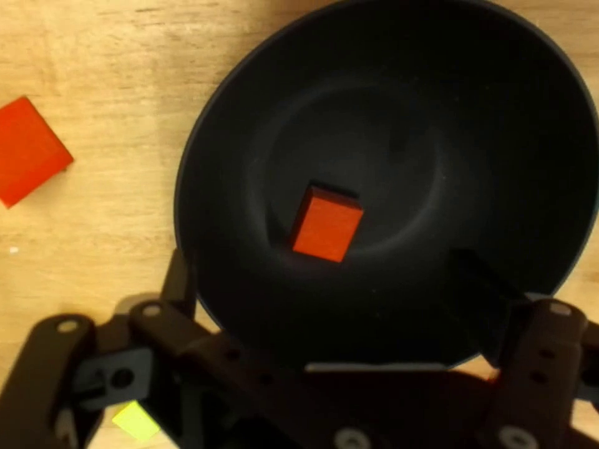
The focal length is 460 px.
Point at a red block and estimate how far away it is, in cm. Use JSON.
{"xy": [329, 225], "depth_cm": 23.8}
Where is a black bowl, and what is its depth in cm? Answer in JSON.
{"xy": [520, 149], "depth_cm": 21.1}
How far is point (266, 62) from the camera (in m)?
0.18
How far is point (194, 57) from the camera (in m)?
0.22
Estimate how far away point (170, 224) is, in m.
0.26
